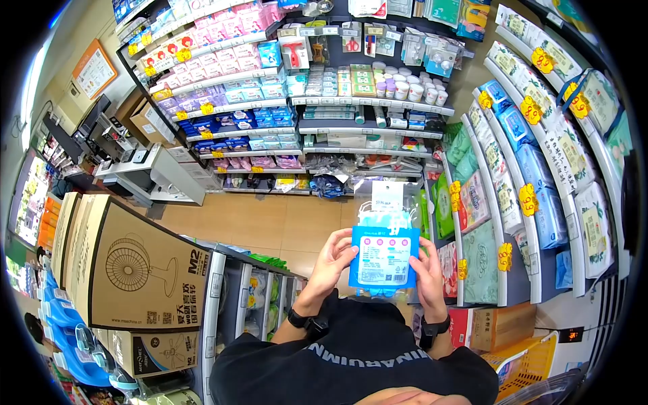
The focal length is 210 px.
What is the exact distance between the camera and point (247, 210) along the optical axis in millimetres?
1910

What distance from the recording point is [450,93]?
3.440 ft

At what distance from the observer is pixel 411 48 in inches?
29.46

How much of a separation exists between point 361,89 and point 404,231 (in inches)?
32.00

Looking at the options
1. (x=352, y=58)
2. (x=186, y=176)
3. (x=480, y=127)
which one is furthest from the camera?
(x=186, y=176)

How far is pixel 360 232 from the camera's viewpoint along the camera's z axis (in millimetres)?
425

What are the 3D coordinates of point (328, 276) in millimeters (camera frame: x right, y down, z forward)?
(16, 144, 385)

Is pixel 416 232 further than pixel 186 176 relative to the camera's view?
No

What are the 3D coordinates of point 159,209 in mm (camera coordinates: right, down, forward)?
(-1953, 88, 1980)

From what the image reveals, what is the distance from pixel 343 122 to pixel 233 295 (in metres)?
1.030

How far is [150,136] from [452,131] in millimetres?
2360

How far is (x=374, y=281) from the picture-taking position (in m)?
0.398

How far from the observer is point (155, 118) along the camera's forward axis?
3.156 feet

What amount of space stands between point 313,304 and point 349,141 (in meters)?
1.069

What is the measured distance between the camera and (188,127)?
3.998 feet

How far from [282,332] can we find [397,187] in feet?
1.372

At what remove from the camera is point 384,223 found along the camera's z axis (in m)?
0.426

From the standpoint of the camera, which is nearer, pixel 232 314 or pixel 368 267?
pixel 368 267

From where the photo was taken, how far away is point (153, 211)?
199.1 cm

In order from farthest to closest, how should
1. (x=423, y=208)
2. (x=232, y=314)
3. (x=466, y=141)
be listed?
1. (x=423, y=208)
2. (x=466, y=141)
3. (x=232, y=314)

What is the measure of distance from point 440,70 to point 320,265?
102.1 centimetres

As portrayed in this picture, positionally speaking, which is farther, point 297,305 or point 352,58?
point 352,58

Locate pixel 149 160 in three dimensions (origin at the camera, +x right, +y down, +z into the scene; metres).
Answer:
(-1.374, -0.336, 1.239)
